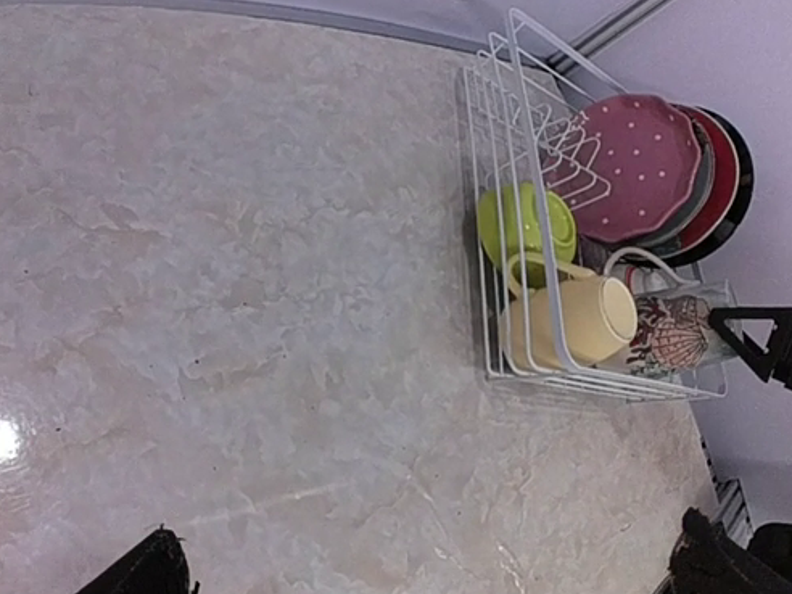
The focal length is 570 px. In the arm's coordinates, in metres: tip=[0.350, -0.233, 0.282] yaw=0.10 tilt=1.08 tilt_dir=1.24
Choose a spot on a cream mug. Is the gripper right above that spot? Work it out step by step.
Cream mug: at (601, 316)
Going straight down, the gripper lands at: (145, 540)
Offset right in the image ≈ 0.293 m
Offset up in the image ≈ 0.177 m
Image right, in the arm's axes = (cos(yaw), sin(yaw)) = (cos(0.10), sin(0.10)) = (0.995, 0.100)
Image up, in the arm's axes = (-sin(yaw), cos(yaw)) = (-0.100, 0.995)
Move = offset right × image right + offset up × image up = 0.293 × (0.995, 0.100) + 0.177 × (-0.100, 0.995) = (0.274, 0.205) m
Goal = tip + move = (0.350, -0.233) + (0.274, 0.205) = (0.624, -0.028) m
Distance to move = √(0.274² + 0.205²) = 0.342 m
Lined up (within 0.02 m)? 0.342 ≥ 0.02, so no
